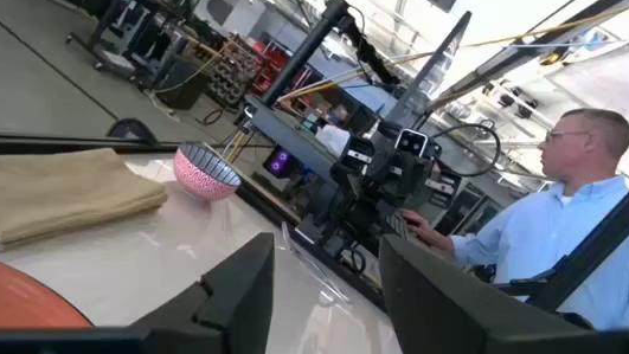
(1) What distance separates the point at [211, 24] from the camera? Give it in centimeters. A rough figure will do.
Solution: 464 centimeters
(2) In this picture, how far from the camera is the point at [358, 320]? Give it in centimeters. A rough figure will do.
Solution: 70 centimeters
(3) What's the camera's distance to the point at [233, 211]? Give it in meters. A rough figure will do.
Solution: 0.73 meters
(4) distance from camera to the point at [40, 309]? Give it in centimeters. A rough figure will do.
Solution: 23 centimeters
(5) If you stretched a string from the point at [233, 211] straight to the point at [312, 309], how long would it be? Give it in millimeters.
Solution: 239 millimeters
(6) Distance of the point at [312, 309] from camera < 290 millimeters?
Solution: no
